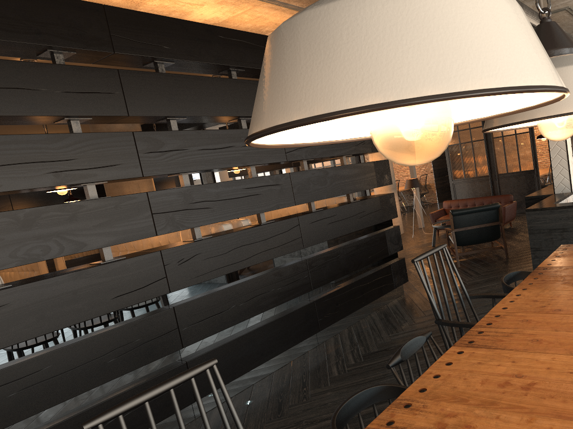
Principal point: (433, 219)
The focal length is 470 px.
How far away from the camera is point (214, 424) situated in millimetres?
3092

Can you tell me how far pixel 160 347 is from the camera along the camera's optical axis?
2.99 meters

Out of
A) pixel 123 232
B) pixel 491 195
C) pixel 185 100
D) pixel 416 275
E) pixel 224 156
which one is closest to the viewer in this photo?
pixel 123 232

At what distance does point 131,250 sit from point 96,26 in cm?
242

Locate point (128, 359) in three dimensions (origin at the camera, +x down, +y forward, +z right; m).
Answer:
(0.85, 2.82, -1.85)

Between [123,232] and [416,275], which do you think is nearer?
[123,232]

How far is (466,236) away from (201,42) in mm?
4036

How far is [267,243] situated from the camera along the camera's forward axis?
376cm

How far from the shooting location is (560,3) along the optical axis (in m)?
5.57

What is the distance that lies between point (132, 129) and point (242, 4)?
7.84 ft

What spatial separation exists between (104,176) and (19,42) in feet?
2.57

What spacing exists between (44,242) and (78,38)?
46.9 inches

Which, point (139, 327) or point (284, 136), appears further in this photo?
point (139, 327)

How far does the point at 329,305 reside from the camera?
4333mm

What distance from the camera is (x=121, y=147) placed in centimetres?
287

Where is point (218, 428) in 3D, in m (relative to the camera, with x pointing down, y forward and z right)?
(1.37, 3.04, -1.40)

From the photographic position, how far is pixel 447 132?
0.52 metres

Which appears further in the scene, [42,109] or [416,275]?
[416,275]

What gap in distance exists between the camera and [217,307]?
11.0 ft

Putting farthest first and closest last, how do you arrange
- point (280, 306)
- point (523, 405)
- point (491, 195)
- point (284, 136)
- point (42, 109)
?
point (491, 195), point (280, 306), point (42, 109), point (523, 405), point (284, 136)

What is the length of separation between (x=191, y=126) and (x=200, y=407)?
6.08 m

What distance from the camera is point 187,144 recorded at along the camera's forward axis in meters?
3.24

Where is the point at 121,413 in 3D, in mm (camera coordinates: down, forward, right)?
(481, 1153, -774)
